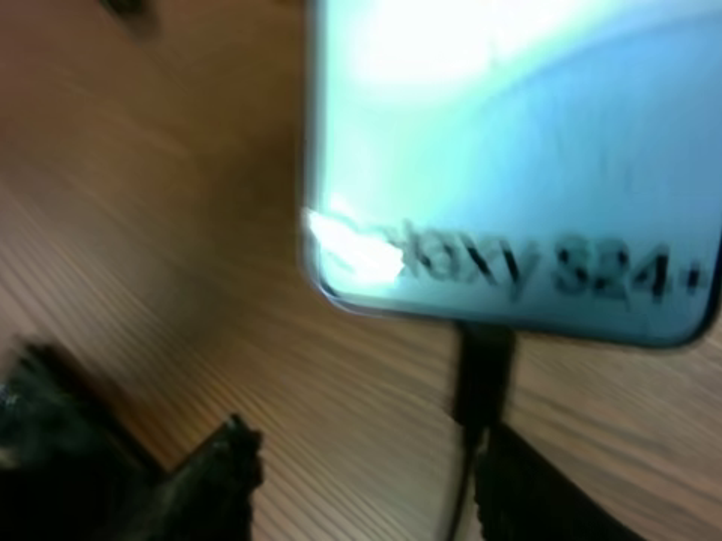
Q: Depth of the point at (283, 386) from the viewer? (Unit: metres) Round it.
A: Around 0.33 metres.
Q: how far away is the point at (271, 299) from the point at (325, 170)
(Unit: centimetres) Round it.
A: Around 26 centimetres.
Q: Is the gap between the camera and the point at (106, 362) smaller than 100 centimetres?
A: Yes.
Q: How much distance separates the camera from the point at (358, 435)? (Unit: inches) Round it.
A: Around 12 inches.
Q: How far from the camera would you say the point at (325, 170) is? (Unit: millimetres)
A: Around 94 millimetres.
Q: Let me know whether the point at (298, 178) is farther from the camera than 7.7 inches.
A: Yes.
